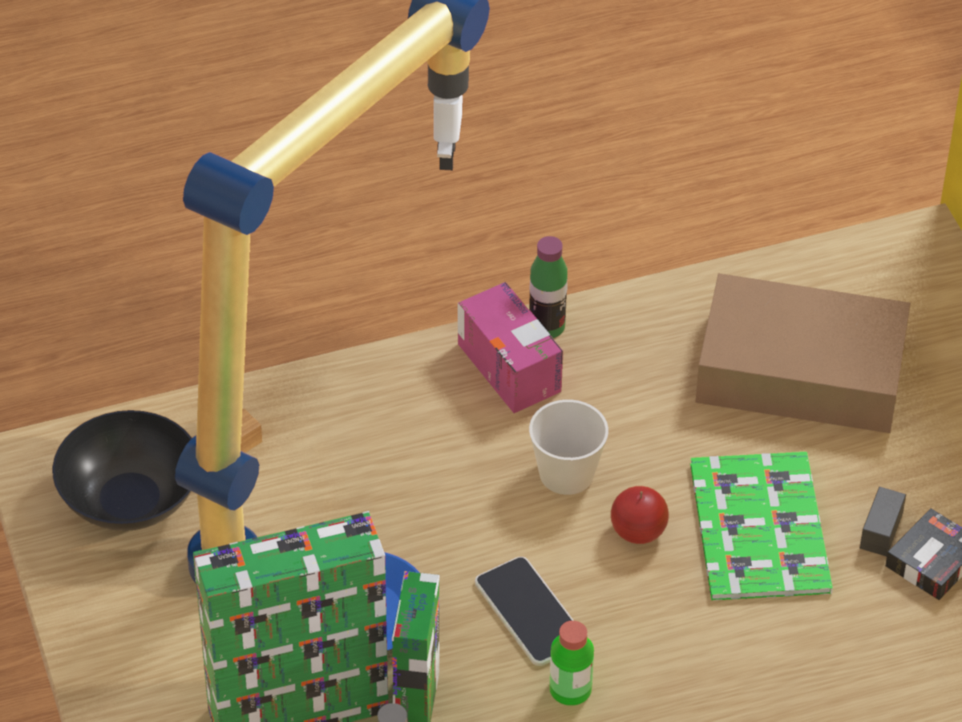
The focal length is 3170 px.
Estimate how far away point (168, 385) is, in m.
4.600
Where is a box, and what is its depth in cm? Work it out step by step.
Position in the image: (510, 347)
Edge pixels: (470, 298), (550, 396)
Apparent span = √((550 - 470)² + (396 - 298)²) = 127 px
Real span ≈ 15.1 cm
Distance from the camera = focal length × real span / apparent span = 3170 × 15.1 / 127 = 376.9 cm
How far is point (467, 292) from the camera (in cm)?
472.7
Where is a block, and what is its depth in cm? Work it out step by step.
Position in the image: (883, 521)
Edge pixels: (871, 551), (894, 491)
Apparent span = √((894 - 871)² + (551 - 491)²) = 64 px
Real span ≈ 7.5 cm
Distance from the camera = focal length × real span / apparent span = 3170 × 7.5 / 64 = 371.5 cm
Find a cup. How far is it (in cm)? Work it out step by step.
Position in the image: (567, 444)
Edge pixels: (549, 489), (578, 401)
Apparent span = √((578 - 549)² + (489 - 401)²) = 93 px
Real span ≈ 10.7 cm
Distance from the camera = focal length × real span / apparent span = 3170 × 10.7 / 93 = 364.7 cm
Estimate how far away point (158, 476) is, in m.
3.684
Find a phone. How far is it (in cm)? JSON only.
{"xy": [524, 606], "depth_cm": 355.9}
